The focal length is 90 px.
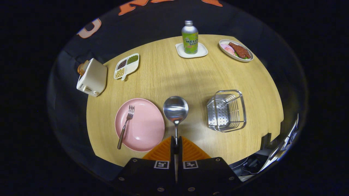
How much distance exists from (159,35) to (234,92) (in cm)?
58.4

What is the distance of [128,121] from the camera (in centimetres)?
29.7

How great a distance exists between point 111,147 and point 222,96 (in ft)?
1.71

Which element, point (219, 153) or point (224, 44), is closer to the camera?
point (219, 153)

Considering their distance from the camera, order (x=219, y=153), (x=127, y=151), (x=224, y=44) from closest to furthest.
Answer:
(x=219, y=153)
(x=127, y=151)
(x=224, y=44)

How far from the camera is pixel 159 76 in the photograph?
1.101 feet

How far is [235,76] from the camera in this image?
28.4 cm

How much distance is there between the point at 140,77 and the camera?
0.35 m

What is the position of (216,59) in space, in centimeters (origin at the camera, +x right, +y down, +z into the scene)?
(17.2, -20.7, 31.5)

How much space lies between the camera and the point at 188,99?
293mm

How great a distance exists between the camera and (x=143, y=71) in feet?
1.17

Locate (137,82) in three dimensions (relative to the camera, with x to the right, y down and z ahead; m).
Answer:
(-0.168, -0.091, 0.347)

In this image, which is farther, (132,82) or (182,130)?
(132,82)

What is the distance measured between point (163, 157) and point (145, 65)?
1.342 ft

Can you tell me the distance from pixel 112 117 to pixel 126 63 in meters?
0.32

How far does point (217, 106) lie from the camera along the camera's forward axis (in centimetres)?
26.5

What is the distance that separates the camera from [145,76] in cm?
34.8

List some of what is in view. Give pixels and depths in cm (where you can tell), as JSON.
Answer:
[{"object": "wire cutlery holder", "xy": [227, 111]}, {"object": "green soda bottle", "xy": [190, 38], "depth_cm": 24.3}, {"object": "metal spoon", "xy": [176, 108], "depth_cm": 14.5}, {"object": "white toaster", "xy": [92, 77]}, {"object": "pink plate", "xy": [144, 128], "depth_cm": 28.4}, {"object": "wooden table", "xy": [191, 79], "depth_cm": 31.1}]
